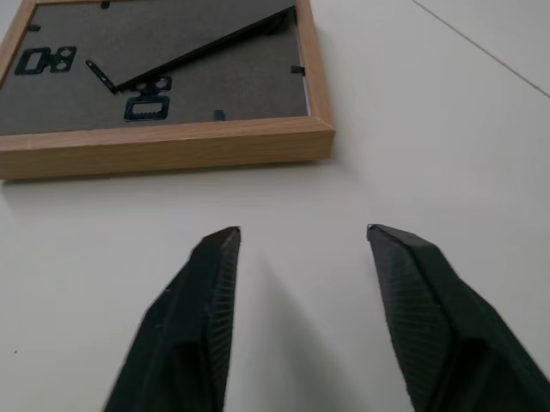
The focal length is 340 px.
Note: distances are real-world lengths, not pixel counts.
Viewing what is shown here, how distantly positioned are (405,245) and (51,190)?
6.25 inches

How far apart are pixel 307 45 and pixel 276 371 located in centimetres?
15.1

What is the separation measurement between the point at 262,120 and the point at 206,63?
0.051 meters

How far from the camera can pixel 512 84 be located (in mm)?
189

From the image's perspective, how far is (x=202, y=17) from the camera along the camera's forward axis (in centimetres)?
18.2

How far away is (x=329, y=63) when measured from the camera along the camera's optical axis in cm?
19.8

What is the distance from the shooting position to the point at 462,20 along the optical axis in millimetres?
218

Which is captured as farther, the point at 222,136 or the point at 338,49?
the point at 338,49

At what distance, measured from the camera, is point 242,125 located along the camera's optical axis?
0.147m

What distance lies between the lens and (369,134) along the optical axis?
0.170 m

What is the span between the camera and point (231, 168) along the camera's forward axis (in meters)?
0.162

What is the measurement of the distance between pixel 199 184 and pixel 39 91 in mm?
93

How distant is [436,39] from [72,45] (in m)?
0.212

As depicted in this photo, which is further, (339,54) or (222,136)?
(339,54)

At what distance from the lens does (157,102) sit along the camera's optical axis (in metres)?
0.159

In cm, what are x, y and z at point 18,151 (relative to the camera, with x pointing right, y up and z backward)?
(-10.8, 2.3, -14.4)

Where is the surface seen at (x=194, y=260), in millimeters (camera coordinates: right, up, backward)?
(-17, -12, -75)

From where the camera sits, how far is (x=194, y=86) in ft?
0.539

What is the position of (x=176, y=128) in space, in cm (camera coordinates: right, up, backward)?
(-4.1, 3.4, -14.7)

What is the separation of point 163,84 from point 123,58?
28mm
